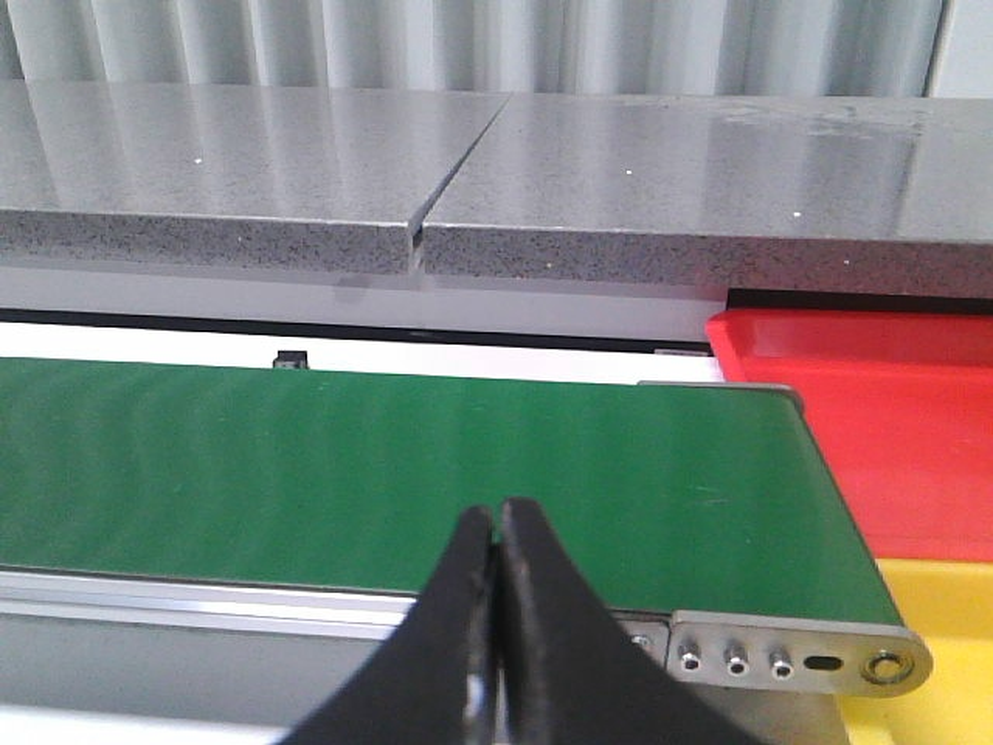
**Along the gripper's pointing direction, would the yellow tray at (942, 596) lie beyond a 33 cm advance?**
no

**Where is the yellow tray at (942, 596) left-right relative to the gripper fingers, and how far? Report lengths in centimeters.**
18.5 cm right

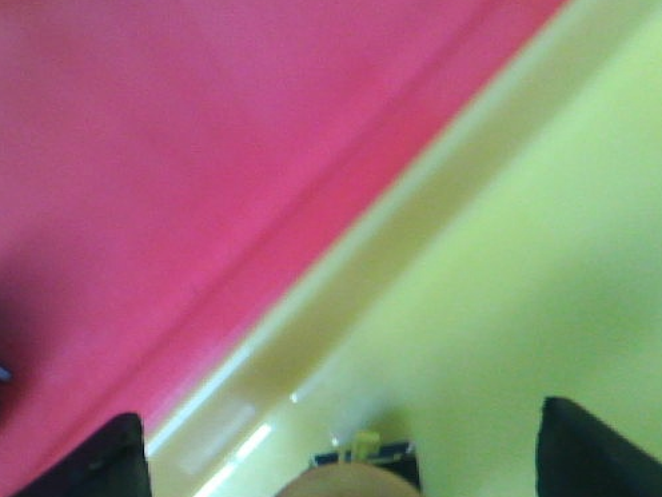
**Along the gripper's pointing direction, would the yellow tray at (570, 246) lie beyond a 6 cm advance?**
yes

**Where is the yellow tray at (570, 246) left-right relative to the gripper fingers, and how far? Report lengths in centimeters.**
6.8 cm right

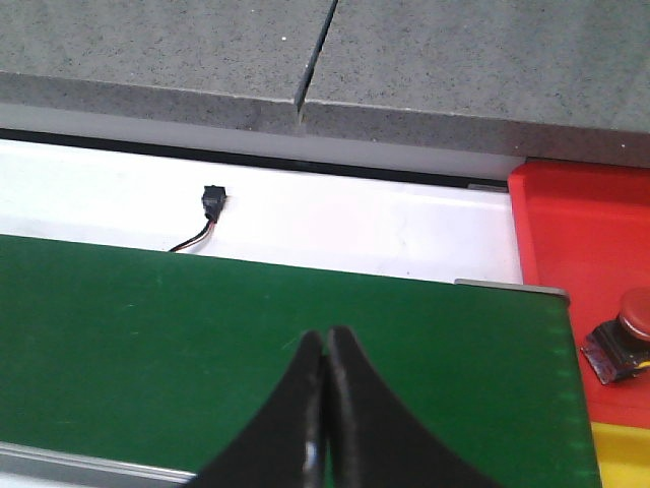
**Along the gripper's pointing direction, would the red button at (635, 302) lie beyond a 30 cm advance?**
no

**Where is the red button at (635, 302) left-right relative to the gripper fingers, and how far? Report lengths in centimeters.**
20.7 cm right

